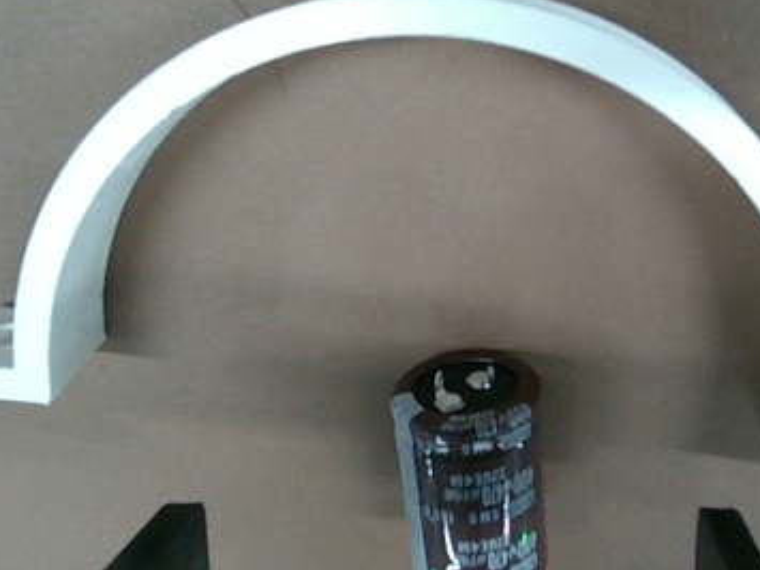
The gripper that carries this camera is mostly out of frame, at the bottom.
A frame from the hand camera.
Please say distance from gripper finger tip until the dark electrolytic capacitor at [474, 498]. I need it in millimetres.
~13 millimetres
